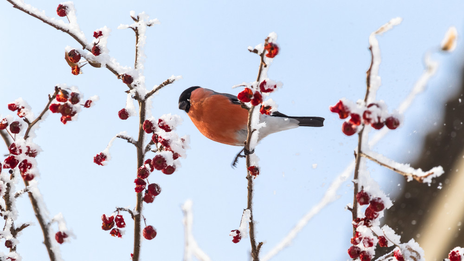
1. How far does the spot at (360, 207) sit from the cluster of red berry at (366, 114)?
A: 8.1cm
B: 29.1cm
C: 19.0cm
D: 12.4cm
D
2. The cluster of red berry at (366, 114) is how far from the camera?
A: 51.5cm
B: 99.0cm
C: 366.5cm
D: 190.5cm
A
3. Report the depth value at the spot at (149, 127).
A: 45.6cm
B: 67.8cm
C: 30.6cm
B
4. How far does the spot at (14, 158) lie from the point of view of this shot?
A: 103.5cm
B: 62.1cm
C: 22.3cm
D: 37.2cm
B
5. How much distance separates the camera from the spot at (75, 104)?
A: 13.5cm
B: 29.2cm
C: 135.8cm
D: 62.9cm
D
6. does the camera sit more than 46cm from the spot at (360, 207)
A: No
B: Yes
B
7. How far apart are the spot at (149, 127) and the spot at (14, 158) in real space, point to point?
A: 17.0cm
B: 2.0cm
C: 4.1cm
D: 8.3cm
A
